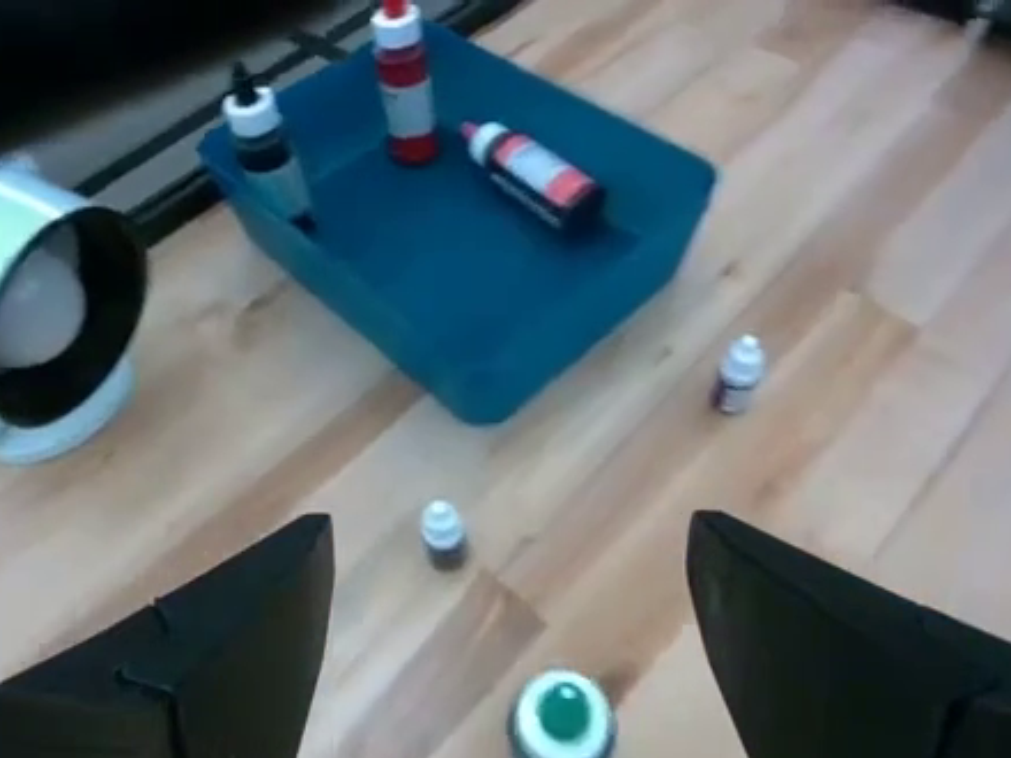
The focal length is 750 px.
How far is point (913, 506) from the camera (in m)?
0.35
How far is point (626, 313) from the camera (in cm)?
41.9
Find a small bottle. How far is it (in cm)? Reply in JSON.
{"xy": [538, 180], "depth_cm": 45.2}
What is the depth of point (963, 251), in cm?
43.4
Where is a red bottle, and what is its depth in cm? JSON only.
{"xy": [405, 81], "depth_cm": 46.6}
